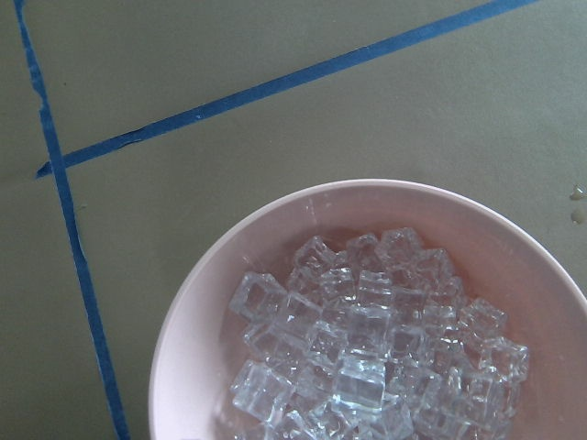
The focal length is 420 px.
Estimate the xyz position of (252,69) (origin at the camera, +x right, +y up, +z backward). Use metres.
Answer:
(-0.030, 0.108, -0.305)

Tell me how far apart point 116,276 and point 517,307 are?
26.1 cm

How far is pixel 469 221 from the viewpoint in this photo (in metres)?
0.193

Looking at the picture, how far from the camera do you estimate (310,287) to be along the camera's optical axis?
25.0 centimetres

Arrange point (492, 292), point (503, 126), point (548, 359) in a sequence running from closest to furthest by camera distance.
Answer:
point (548, 359) < point (492, 292) < point (503, 126)

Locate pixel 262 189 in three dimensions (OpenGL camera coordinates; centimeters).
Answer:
(-2.2, 2.1, -29.9)

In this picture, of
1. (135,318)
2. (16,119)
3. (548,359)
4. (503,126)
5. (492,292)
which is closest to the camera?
(548,359)

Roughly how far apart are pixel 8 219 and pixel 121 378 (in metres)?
0.149

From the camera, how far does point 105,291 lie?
308 mm

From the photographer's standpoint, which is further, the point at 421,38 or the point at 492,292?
the point at 421,38

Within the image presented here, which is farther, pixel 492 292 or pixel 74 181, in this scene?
pixel 74 181

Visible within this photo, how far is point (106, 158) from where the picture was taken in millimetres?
315

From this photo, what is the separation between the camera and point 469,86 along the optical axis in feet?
0.935

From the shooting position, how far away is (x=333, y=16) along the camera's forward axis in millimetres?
300

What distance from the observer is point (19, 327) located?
31.5cm

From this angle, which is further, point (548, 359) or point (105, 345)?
point (105, 345)

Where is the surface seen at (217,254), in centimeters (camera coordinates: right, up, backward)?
(-3.6, -1.7, -20.0)

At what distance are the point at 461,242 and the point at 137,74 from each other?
10.08 inches

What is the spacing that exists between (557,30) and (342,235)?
20.1 centimetres

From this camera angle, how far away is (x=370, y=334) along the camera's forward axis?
0.780ft

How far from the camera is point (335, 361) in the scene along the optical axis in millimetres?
237

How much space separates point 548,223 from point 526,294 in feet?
0.296

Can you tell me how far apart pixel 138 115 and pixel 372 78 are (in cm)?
17.3
